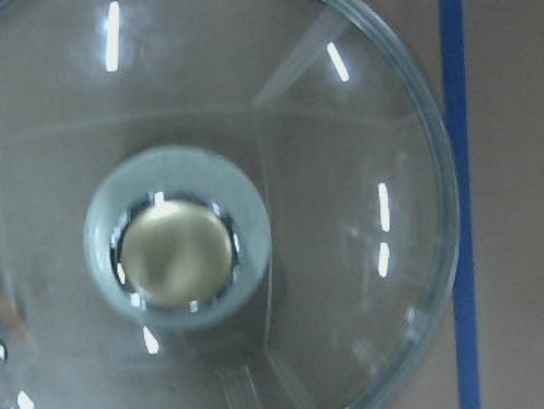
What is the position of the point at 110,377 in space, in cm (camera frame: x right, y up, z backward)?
(-7.1, -7.6, -29.7)

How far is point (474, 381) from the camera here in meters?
0.319

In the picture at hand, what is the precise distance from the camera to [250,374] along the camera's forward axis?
0.304 metres

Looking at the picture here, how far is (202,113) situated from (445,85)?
0.103 m

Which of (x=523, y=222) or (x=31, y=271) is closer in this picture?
(x=31, y=271)

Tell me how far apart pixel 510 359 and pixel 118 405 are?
0.580 feet

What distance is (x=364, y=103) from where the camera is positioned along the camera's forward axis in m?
0.293

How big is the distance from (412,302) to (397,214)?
0.132 ft

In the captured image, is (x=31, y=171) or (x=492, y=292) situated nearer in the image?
(x=31, y=171)

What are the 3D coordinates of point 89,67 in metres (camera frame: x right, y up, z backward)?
(-0.074, 0.056, -0.276)

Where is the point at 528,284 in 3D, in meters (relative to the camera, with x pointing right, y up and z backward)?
(0.113, -0.036, -0.315)

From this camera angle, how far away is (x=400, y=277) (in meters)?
0.307

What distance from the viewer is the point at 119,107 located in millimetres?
280

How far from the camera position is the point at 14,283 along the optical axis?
0.936 ft

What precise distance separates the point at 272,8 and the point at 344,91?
4.5 centimetres

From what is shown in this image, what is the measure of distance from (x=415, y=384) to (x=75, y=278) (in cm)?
15.9

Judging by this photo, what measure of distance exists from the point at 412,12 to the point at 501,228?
0.332ft

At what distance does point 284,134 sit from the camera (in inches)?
11.45

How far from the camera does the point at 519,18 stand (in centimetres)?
29.6

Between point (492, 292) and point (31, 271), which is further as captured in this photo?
point (492, 292)

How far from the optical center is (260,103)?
0.288 meters
